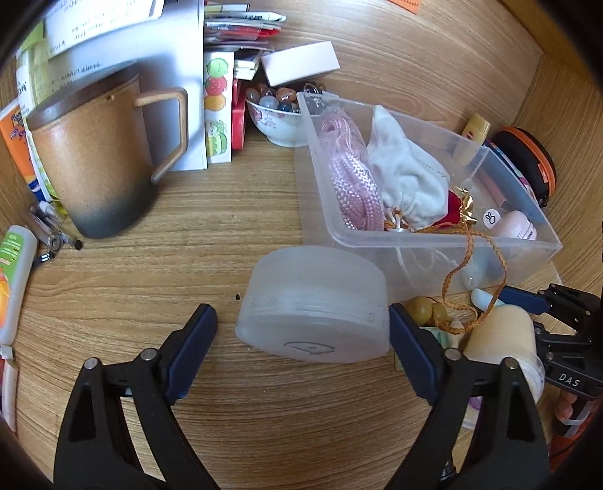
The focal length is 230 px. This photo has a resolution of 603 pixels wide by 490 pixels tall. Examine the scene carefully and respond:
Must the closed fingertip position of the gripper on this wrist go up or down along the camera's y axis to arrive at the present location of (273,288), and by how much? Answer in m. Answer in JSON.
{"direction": "up", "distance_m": 0.018}

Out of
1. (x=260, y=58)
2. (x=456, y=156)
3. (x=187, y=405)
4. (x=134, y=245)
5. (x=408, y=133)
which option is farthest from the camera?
(x=456, y=156)

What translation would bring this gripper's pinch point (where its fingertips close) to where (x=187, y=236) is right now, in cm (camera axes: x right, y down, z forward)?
(-8.1, -4.0, 1.9)

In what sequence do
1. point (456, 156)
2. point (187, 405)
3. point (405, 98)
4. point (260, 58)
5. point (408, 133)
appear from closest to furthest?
1. point (187, 405)
2. point (260, 58)
3. point (408, 133)
4. point (456, 156)
5. point (405, 98)

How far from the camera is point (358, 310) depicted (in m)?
0.077

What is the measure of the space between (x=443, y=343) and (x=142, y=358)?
0.159 meters

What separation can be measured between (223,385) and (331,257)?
0.086 metres

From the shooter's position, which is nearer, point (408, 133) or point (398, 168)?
point (398, 168)

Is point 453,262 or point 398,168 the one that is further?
point 398,168

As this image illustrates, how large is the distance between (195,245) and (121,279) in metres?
0.059

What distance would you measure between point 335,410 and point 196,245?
13.4 cm

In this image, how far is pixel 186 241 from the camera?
14.8cm

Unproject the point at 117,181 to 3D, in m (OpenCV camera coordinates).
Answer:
(-0.120, -0.041, 0.112)

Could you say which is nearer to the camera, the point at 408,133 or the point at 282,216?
the point at 282,216

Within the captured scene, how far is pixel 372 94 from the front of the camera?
26.7 cm

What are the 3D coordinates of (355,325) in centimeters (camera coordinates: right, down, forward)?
(1.9, 2.8, 7.5)

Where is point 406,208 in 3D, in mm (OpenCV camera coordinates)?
(72, -25, 147)

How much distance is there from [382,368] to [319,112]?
0.197m

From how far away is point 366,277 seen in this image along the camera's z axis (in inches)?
3.34

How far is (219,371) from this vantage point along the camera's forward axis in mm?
103

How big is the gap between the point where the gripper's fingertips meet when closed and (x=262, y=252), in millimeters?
45

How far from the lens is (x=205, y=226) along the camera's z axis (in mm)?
158

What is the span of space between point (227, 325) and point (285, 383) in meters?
0.045

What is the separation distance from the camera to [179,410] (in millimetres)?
84

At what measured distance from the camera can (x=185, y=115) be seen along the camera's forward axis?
0.122 meters

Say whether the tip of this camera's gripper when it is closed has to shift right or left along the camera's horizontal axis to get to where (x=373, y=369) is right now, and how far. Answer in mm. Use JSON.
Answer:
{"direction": "right", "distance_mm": 42}

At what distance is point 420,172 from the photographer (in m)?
0.138
